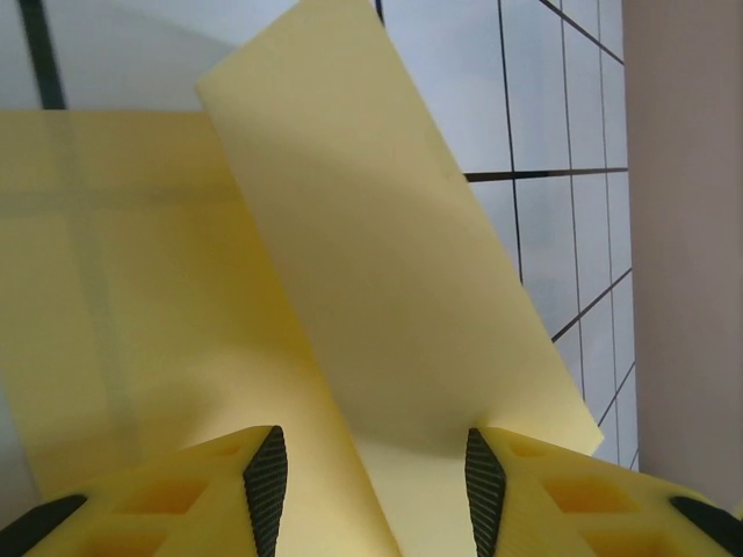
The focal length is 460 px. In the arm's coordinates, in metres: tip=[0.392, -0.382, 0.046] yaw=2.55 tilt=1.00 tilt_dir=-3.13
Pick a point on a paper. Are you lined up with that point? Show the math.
Paper: pixel (153, 339)
Spot straight below the gripper: (371, 447)
Gap right in the image ≈ -0.029 m
Gap up in the image ≈ 0.022 m
Image right, in the arm's axes = (cos(yaw), sin(yaw)) = (cos(2.55), sin(2.55)) = (-0.830, 0.558)
Image up, in the arm's axes = (-sin(yaw), cos(yaw)) = (-0.558, -0.830)
Move = gap right · image right + gap up · image up = -0.029 · (-0.830, 0.558) + 0.022 · (-0.558, -0.830) = (0.012, -0.034) m
Target = tip + move = (0.392, -0.382) + (0.012, -0.034) = (0.404, -0.416) m
Length of the move = √(0.012² + (-0.034)²) = 0.036 m
Lined up (within 0.02 m)? 0.036 ≥ 0.02, so no
